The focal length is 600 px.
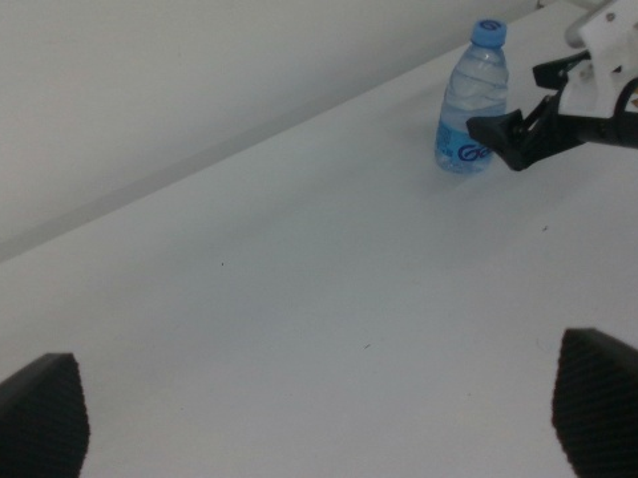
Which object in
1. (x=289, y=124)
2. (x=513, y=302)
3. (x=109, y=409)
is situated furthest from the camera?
(x=289, y=124)

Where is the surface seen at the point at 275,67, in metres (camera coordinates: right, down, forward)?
(-0.051, -0.205, 0.715)

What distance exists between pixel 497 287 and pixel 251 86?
36.8 centimetres

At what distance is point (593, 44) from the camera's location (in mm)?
461

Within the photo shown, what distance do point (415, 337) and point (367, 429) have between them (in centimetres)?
9.2

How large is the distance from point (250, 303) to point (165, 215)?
14.7 centimetres

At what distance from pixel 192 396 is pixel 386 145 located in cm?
35.4

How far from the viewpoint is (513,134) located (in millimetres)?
549

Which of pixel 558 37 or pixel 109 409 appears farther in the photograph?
pixel 558 37

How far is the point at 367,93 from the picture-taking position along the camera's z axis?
748 mm

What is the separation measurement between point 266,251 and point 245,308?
68 millimetres

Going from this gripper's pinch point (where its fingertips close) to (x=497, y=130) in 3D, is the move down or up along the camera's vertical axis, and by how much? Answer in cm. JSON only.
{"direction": "up", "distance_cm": 12.8}

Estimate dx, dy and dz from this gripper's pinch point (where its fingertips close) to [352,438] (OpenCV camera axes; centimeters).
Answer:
(2.5, 12.1, 33.3)

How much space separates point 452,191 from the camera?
2.052ft

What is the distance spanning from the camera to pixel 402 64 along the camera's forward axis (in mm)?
859

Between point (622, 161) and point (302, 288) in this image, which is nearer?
point (302, 288)

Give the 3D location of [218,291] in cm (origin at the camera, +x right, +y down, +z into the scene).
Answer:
(-9.2, 4.8, 54.5)

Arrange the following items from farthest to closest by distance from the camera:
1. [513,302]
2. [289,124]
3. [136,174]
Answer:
[289,124]
[136,174]
[513,302]

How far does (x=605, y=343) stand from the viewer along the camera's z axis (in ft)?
0.353

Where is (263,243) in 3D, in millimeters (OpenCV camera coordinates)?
(-54, 5, 582)

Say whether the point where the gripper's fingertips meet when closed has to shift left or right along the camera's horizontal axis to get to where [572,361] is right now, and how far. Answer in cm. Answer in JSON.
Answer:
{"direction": "right", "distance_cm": 4.6}

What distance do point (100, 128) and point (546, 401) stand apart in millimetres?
489

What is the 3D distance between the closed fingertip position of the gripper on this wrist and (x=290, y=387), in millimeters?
374

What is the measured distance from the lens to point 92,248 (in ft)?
1.914

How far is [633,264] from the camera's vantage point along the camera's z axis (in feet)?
1.829

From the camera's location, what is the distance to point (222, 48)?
653 mm

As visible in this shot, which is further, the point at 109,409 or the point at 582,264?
the point at 582,264
